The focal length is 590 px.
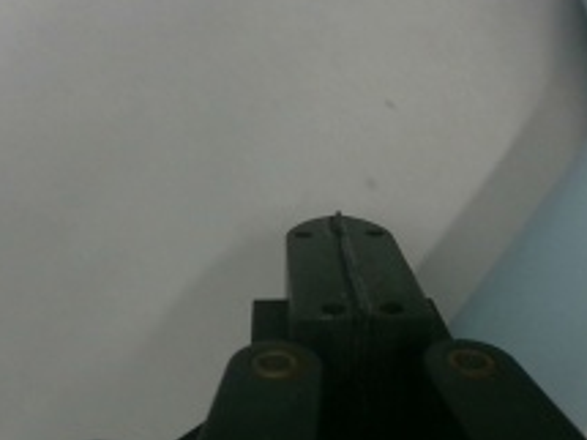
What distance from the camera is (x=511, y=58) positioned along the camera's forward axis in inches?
4.81

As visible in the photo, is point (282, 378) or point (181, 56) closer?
point (282, 378)

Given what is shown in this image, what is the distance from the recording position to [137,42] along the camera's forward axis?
132 mm

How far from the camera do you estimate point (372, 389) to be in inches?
2.99

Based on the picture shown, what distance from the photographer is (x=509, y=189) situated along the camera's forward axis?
116 millimetres

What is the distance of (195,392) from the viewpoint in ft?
0.37

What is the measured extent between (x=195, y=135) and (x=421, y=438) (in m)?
0.08

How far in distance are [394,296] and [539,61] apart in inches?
2.81

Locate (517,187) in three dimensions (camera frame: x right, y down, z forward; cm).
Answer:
(4.4, -0.6, 11.6)

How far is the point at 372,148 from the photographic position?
12.0 cm

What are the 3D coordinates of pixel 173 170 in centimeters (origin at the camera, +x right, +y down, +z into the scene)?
(-2.5, -1.0, 12.3)

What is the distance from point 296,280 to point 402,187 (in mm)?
44

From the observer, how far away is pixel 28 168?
0.13 metres

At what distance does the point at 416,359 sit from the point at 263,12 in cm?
8.7

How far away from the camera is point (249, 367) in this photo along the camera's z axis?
0.07 m

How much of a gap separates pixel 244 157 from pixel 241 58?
2.2 centimetres

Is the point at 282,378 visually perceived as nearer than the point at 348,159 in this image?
Yes

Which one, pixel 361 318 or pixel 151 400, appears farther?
pixel 151 400

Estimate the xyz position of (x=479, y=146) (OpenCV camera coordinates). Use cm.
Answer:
(3.7, -1.5, 11.8)

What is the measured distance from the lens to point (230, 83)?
127 mm
